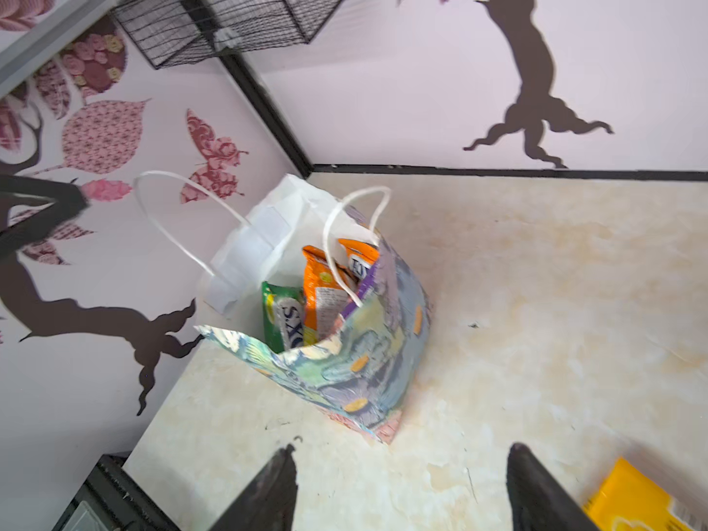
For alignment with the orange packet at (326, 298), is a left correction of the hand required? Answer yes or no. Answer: yes
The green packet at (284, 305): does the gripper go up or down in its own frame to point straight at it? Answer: down
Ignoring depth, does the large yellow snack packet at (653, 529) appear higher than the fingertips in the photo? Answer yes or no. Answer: no
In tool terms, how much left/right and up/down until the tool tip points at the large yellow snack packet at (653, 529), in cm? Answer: 21.5 to the right, then 21.2 down
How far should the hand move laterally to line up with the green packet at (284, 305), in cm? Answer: 12.6 to the left
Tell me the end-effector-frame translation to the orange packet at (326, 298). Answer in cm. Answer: 7.8 to the left, then 9.8 down, then 25.7 forward
